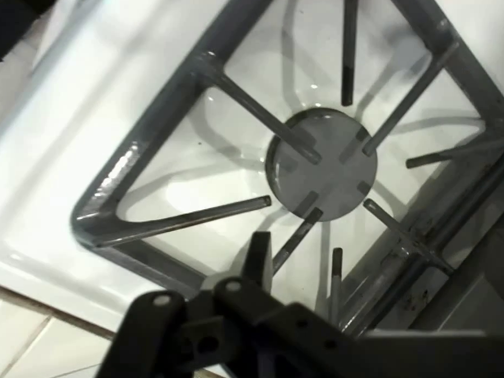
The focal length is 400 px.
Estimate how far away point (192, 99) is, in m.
0.236
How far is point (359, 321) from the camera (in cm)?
33.5
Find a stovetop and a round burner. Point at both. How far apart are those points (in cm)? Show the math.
Stovetop: at (302, 126), depth ≈ 27.3 cm
Round burner: at (329, 186), depth ≈ 29.2 cm
Difference across the image ≈ 4.5 cm
Depth difference = 29.2 − 27.3 = 1.9 cm
Total distance = √(difference across the image² + depth difference²) = √(4.5² + 1.9²) = 4.9 cm
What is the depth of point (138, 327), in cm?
9.7
